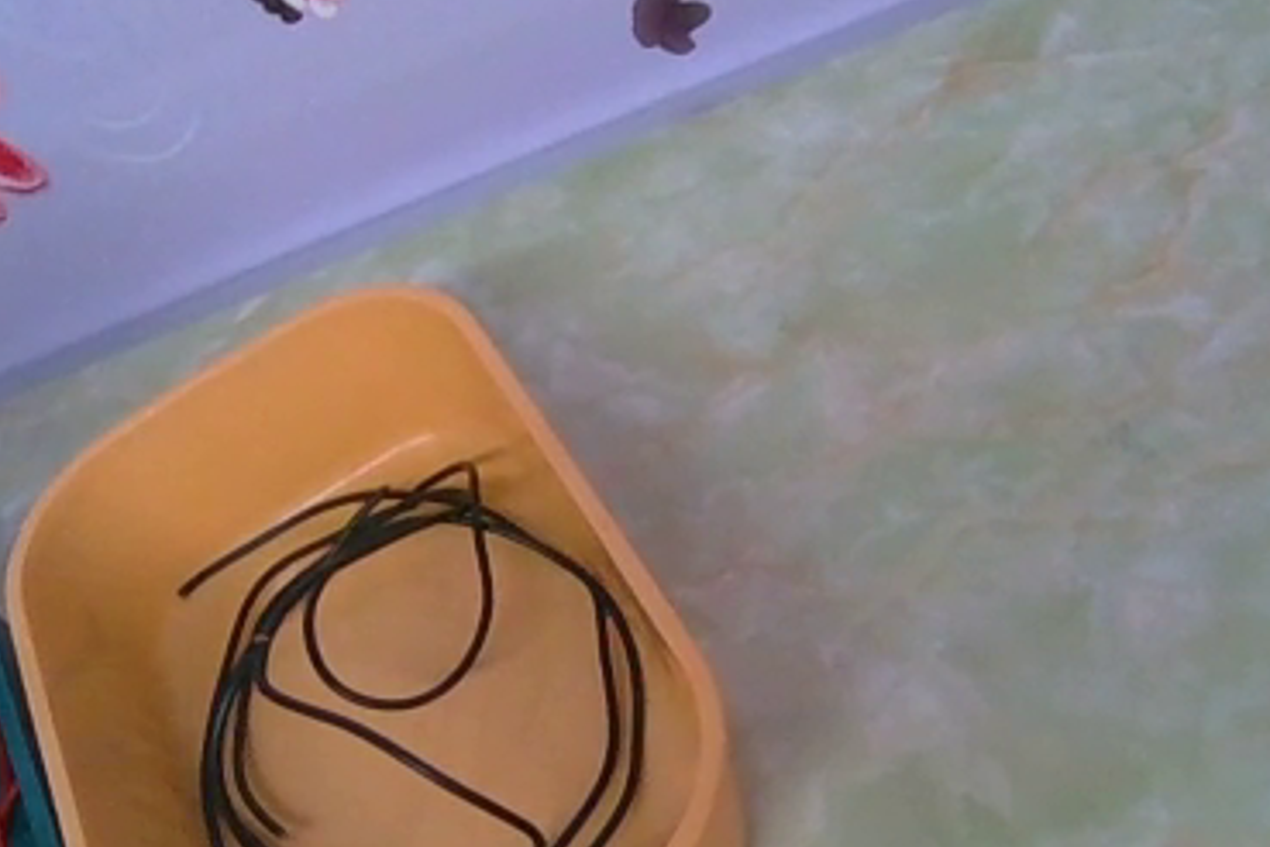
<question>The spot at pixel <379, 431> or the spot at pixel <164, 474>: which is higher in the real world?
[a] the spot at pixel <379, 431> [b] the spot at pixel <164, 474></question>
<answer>b</answer>
